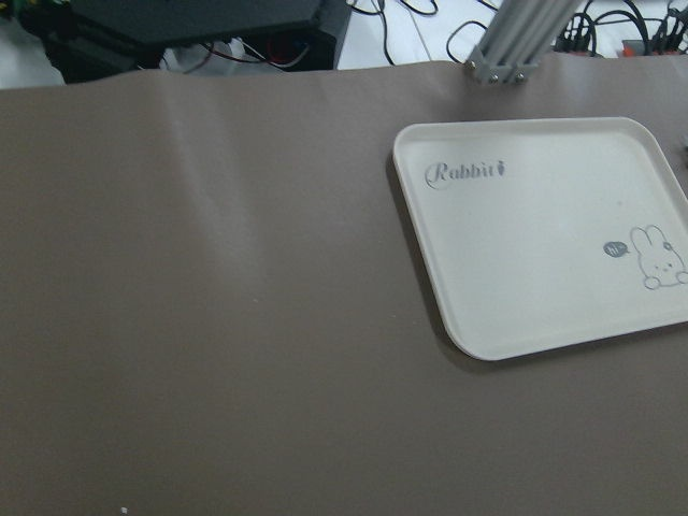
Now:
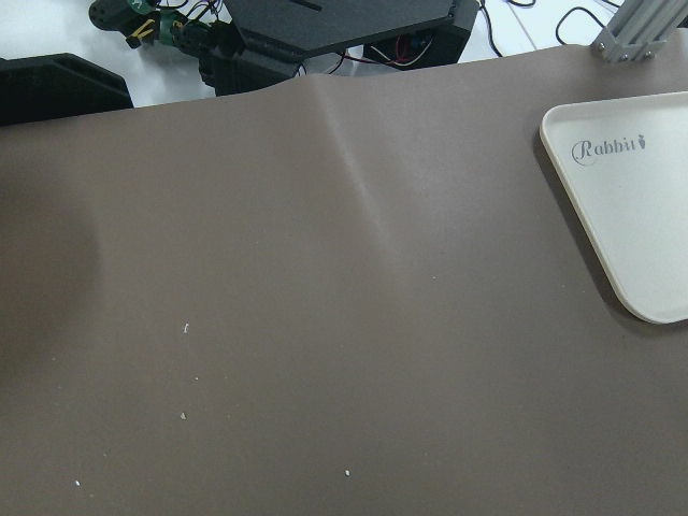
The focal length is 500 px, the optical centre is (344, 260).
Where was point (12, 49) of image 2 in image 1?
out of view
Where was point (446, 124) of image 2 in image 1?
[296, 135]
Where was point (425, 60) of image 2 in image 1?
[306, 63]
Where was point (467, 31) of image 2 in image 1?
[332, 37]
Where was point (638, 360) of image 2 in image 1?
[458, 397]
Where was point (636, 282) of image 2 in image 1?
[470, 314]
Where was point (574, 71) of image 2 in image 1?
[444, 89]
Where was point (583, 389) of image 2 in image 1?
[395, 426]
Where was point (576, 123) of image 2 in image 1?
[436, 144]
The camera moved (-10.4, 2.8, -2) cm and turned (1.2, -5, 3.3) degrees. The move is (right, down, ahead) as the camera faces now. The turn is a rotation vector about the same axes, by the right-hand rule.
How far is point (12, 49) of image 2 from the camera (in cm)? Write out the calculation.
In image 1: out of view, so can't triangulate
Depth by eye ≈ 56.2 cm
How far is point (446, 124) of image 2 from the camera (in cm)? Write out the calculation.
In image 1: (296, 135)
Lens distortion: small
Corrected for the turn = (296, 135) rotated by (-1.2, 5, -3.3) degrees = (333, 148)
Parallax in x = 333 - 446 = -113 px
Pixels from centre = 333 - 344 = -11 px
Depth = (focal length · move right - pixels from centre · move ahead) / parallax = (500 · (-10.4) - (-11) · (-2)) / (-113) = (-5200 - 22) / (-113) = -5222 / (-113) = 46.2 cm
